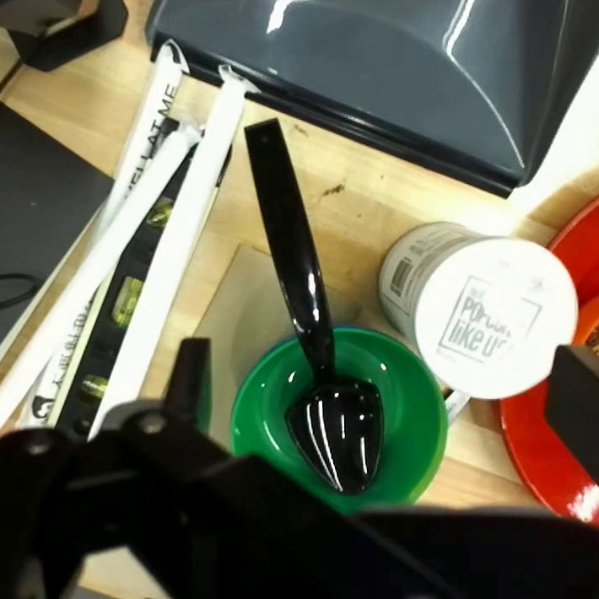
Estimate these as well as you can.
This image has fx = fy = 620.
**Please report the distance between the lens and the white canister at column 476, row 289. [centimeters] Tell me briefly.**
The camera is 29.3 cm from the white canister at column 476, row 289.

**The green bowl at column 375, row 359 is how far from the camera, in centimeters? Tell me briefly.**
I'd estimate 36.5 cm.

**width of the white canister at column 476, row 289, in centimeters? Tell me briefly.**
About 10.1 cm.

